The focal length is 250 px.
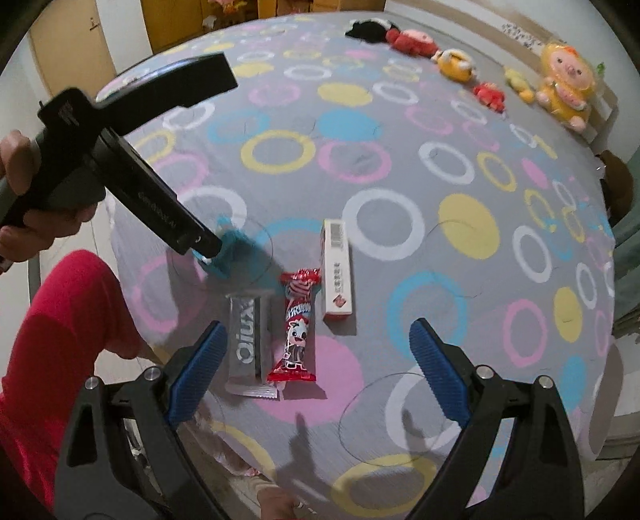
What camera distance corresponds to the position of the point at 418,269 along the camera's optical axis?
0.272 meters

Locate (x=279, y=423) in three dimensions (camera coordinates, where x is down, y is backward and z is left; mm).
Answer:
(158, -192, 39)

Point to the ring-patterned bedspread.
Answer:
[400, 168]

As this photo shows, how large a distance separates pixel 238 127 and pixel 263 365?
363 millimetres

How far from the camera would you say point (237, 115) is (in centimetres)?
37.5

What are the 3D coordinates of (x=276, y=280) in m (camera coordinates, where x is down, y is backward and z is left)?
(0.025, -0.254, 0.045)

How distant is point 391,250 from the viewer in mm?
281

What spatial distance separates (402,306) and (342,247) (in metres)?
0.093

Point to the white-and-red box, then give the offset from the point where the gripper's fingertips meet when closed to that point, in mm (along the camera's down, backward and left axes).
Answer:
(337, 272), offset (-22, -100, -15)

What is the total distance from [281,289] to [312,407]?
0.405 ft

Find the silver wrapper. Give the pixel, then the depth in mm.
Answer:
(245, 344), 209 mm

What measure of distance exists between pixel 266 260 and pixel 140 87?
0.209 meters

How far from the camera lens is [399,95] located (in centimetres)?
44.9

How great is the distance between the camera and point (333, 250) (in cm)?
23.9

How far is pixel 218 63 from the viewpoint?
10.2 centimetres

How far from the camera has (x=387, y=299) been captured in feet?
0.836

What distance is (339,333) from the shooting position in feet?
0.772

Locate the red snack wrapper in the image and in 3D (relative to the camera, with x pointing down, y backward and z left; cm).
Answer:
[295,328], at (6.1, -20.2, 2.1)

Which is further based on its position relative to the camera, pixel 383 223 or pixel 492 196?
pixel 492 196

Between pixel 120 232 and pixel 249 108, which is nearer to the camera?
pixel 120 232

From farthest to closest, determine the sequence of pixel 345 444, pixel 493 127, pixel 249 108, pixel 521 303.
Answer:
pixel 493 127
pixel 249 108
pixel 521 303
pixel 345 444
